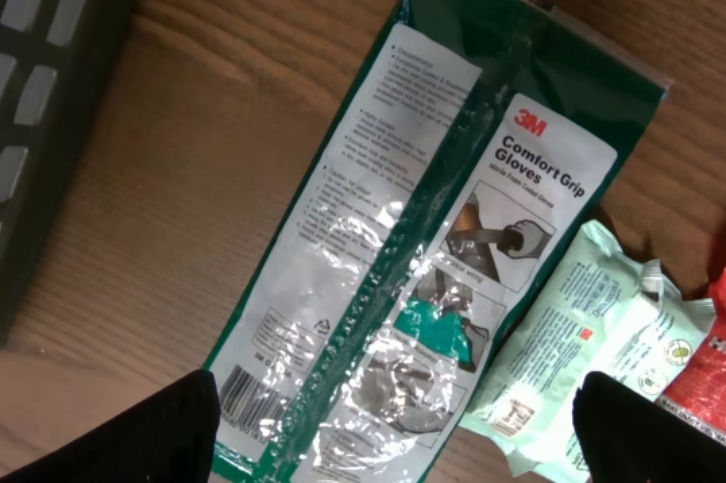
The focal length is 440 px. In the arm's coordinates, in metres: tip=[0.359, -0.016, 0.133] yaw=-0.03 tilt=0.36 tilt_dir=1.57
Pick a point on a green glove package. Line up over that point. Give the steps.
Green glove package: at (493, 119)
Where the gripper would land: (393, 282)
Offset right in the image: about 0.047 m
Offset up in the image: about 0.081 m
Image right, in the arm's axes = (cos(yaw), sin(yaw)) = (cos(-0.03), sin(-0.03)) = (1.000, -0.030)
Image up, in the arm's axes = (-sin(yaw), cos(yaw)) = (0.030, 1.000)
Move = offset right * image right + offset up * image up = 0.047 * (1.000, -0.030) + 0.081 * (0.030, 1.000) = (0.049, 0.080) m
Goal = tip + move = (0.359, -0.016) + (0.049, 0.080) = (0.408, 0.064) m
Length of the move = sqrt(0.049^2 + 0.080^2) = 0.094 m
Lined up before the move (within 0.02 m)? 0.094 >= 0.02, so no
